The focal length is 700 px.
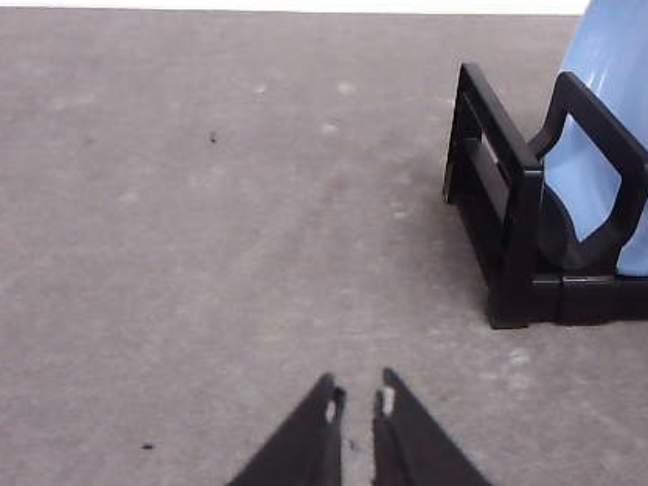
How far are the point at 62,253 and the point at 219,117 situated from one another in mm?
177

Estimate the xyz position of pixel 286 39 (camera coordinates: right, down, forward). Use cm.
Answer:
(-3.4, -18.4, 63.5)

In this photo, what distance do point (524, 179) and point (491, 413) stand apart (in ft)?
0.30

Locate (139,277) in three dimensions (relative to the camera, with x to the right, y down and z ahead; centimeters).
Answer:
(-8.8, 1.6, 34.1)

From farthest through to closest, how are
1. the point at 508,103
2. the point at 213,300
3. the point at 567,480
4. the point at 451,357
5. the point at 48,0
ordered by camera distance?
the point at 48,0
the point at 508,103
the point at 213,300
the point at 451,357
the point at 567,480

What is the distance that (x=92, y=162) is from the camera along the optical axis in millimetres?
435

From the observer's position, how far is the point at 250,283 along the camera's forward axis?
338 mm

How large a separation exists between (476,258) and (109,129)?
26.2 centimetres

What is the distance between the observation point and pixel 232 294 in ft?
1.08

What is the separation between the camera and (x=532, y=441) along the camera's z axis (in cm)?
26.0

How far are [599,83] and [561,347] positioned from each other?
16.8 cm

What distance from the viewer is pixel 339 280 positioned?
341mm

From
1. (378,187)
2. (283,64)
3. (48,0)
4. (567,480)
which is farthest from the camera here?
(48,0)

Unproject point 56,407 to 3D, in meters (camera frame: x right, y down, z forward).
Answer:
(-0.100, 0.062, 0.273)

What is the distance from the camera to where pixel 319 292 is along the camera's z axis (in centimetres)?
33.2

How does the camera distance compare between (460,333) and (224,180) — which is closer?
(460,333)

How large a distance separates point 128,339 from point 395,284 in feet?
0.40

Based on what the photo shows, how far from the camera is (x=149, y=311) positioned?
32.0 centimetres

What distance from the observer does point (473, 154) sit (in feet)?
1.21

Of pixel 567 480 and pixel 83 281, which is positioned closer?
pixel 567 480

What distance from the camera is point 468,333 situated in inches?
12.21

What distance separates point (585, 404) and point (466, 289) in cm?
8.1

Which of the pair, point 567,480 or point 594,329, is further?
point 594,329
